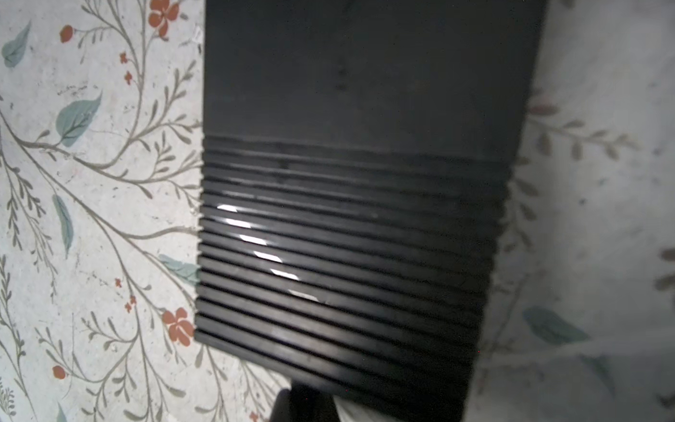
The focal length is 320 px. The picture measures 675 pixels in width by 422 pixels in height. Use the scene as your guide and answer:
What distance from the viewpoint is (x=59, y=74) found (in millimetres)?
122

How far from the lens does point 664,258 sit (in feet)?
0.24

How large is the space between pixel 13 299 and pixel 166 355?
10.7cm

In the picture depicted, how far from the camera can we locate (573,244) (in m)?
0.08

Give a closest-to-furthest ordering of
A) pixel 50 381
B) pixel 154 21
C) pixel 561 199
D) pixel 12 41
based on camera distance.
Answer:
1. pixel 561 199
2. pixel 154 21
3. pixel 12 41
4. pixel 50 381

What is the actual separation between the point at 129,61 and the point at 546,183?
0.13m

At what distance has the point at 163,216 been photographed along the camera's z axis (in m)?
0.11

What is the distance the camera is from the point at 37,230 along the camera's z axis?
140 millimetres

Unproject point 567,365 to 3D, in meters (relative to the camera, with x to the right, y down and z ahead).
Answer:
(0.054, 0.034, 0.081)

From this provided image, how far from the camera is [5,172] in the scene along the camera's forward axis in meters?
0.14

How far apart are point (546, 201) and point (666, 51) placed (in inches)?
1.27

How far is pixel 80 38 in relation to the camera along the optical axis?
116mm

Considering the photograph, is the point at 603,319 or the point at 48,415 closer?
the point at 603,319

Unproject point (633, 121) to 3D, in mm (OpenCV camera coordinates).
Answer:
(60, -17, 73)

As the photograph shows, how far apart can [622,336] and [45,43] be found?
0.21 m

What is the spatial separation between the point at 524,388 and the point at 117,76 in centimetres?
15.7

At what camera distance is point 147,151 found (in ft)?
0.37

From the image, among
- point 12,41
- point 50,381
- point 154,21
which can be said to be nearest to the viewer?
point 154,21

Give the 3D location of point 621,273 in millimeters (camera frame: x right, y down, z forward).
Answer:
(61, 13, 76)

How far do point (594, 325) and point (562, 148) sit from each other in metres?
0.04

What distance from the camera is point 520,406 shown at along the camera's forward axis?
86 millimetres

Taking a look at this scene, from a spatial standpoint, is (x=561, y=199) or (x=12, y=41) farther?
(x=12, y=41)

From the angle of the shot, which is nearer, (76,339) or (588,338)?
(588,338)
